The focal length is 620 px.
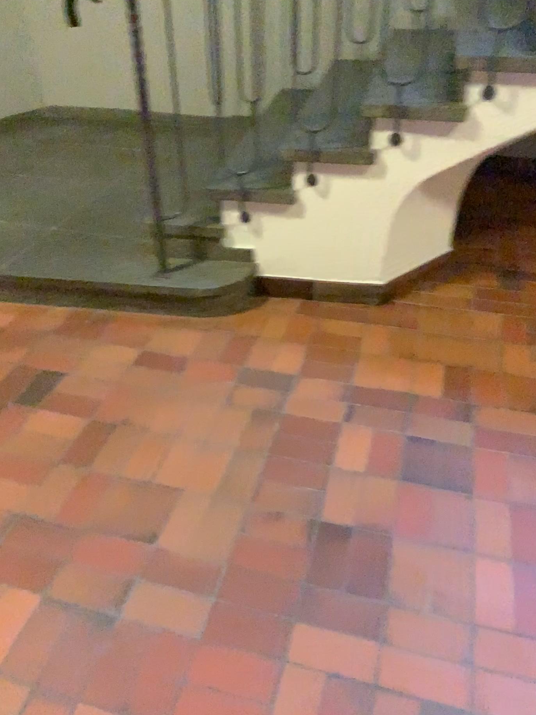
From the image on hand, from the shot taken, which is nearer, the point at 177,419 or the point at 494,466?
the point at 494,466

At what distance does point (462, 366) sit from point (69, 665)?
1590 mm

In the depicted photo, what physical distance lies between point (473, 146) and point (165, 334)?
4.40 ft

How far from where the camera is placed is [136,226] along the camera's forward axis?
2.91m

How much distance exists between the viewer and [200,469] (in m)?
1.89

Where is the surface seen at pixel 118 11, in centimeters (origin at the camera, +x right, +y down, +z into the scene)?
(-96, -224, 396)

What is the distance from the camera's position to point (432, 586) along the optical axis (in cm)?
156

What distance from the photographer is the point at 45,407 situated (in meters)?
2.11

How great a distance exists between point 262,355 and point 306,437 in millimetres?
466

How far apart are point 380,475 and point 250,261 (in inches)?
44.8

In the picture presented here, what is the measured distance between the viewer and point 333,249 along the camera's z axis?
101 inches

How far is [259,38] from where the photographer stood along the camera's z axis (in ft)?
12.3

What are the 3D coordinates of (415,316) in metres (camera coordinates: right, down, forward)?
(0.60, -0.17, 2.56)

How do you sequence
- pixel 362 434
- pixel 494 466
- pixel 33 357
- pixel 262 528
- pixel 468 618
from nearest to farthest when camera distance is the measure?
1. pixel 468 618
2. pixel 262 528
3. pixel 494 466
4. pixel 362 434
5. pixel 33 357

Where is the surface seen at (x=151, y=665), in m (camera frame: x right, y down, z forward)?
(-0.26, 0.69, 1.40)

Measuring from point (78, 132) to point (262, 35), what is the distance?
4.59ft

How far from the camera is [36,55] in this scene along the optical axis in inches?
166

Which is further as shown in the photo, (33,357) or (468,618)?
(33,357)

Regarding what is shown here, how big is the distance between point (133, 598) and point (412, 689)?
0.68m

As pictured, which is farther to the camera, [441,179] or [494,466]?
[441,179]

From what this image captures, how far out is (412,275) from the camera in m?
2.84

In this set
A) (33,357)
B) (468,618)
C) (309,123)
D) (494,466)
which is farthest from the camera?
(309,123)

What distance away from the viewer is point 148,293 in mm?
2552
